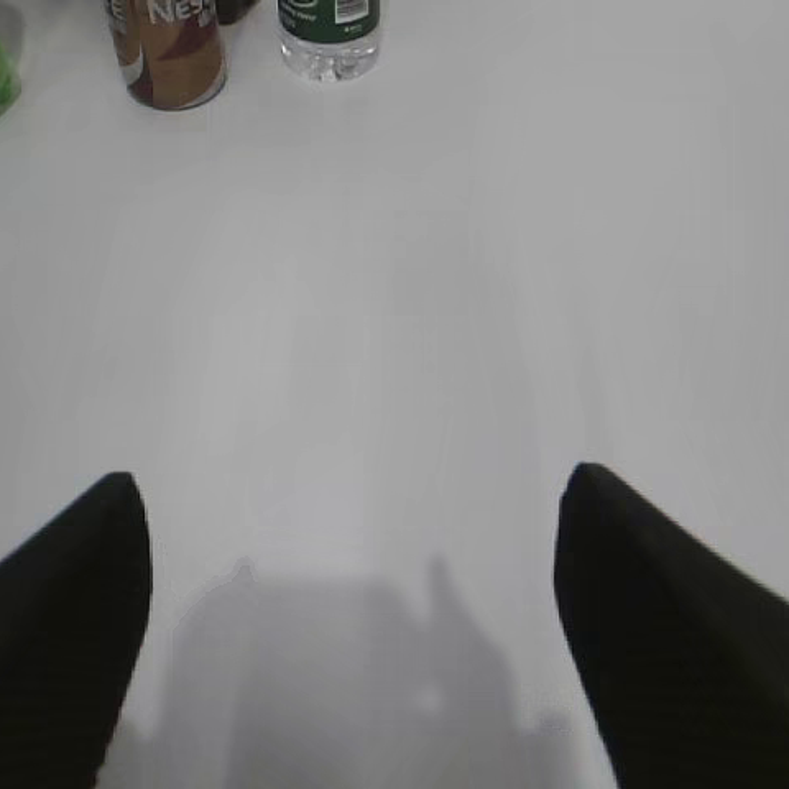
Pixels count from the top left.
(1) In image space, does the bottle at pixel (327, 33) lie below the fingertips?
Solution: No.
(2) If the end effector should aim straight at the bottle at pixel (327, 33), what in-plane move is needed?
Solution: Left 9 millimetres and up 57 millimetres.
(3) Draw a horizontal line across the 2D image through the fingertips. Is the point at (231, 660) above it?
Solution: No.
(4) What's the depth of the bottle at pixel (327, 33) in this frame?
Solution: Roughly 385 millimetres.
